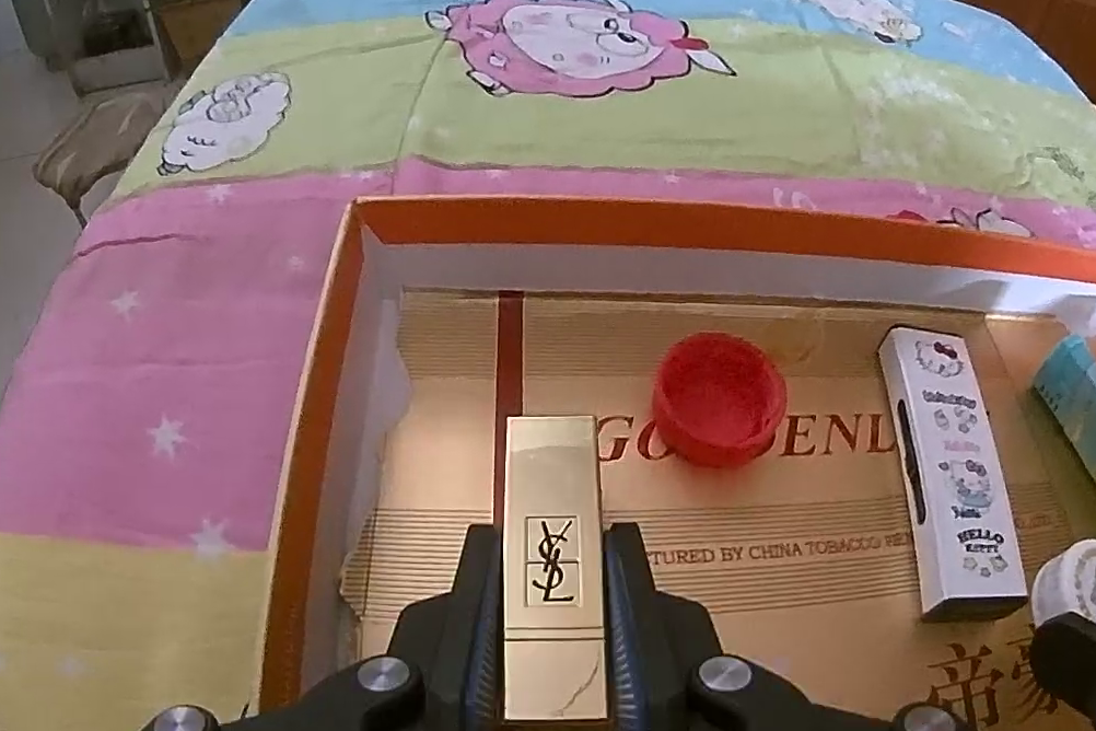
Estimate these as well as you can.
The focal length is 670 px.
Suppose I mirror this picture across its vertical axis. Would the cap at <1084, 583> then appear on the left or right? Answer: left
Suppose a detector swapped the horizontal pixel positions of the gold YSL lipstick at <554, 471> and the cap at <1084, 583>, with x growing rightward. Would the x-value it gives the gold YSL lipstick at <554, 471> be too small or too large? Answer: too large
